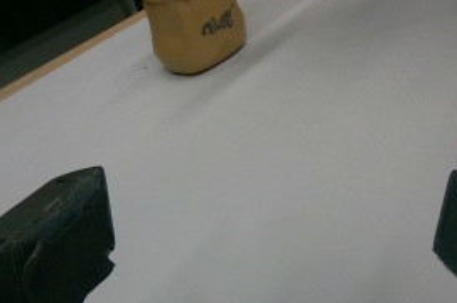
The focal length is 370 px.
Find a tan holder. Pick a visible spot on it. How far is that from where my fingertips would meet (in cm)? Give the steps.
Where the fingertips would meet: at (280, 206), depth ≈ 11.2 cm
Tan holder: at (196, 24), depth ≈ 28.7 cm
Forward = object depth - fingertip depth = 28.7 - 11.2 = 17.5 cm
Right of the fingertips ≈ -5.0 cm
Down from the fingertips ≈ -14.1 cm
Total distance = √(forward² + right² + down²) = √(17.5² + (-5.0)² + (-14.1)²) = 23.0 cm
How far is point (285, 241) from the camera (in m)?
0.173
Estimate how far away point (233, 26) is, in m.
0.310
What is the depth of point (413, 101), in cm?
22.7
